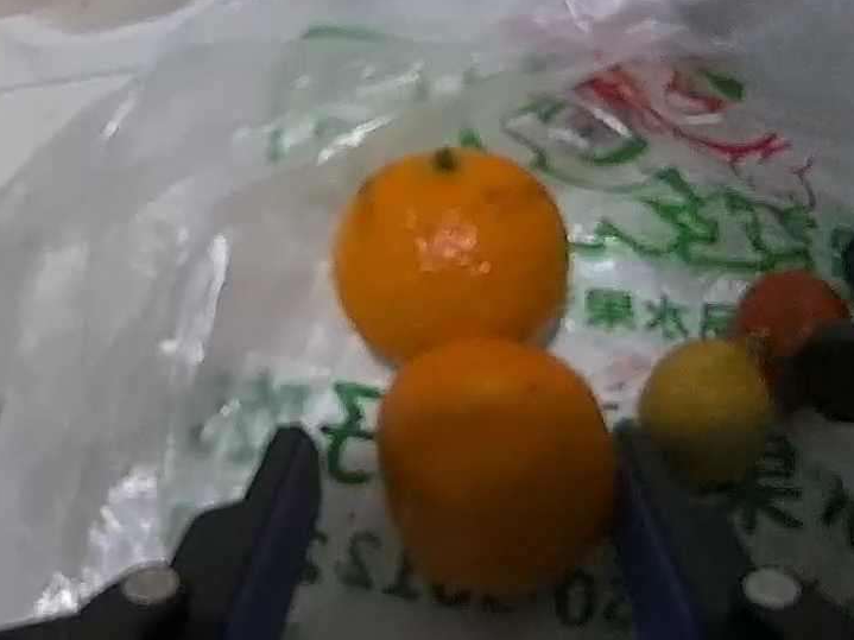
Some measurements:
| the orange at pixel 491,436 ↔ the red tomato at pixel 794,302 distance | 66 millimeters |
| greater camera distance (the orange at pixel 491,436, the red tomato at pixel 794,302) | The red tomato |
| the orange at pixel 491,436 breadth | 34 millimeters |
